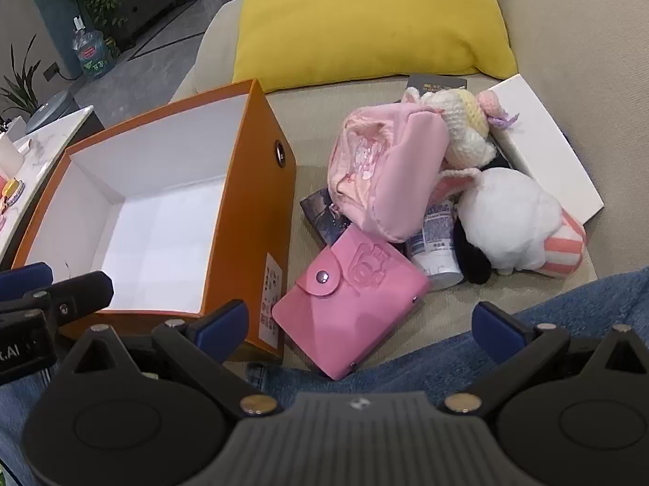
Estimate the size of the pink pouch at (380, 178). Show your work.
Physical size ≈ 9.3 cm
Endpoints: (363, 230), (406, 102)
Apparent size = sqrt((406 - 363)^2 + (230 - 102)^2) = 135 px
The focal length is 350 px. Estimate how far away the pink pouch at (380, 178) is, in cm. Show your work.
Depth = focal length * physical size / apparent size = 350 * 9.3 / 135 = 24.1 cm
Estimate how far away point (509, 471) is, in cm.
3.9
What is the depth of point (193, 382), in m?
0.06
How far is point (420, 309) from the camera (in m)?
0.28
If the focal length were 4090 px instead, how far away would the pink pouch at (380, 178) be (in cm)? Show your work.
Depth = focal length * physical size / apparent size = 4090 * 9.3 / 135 = 281.8 cm
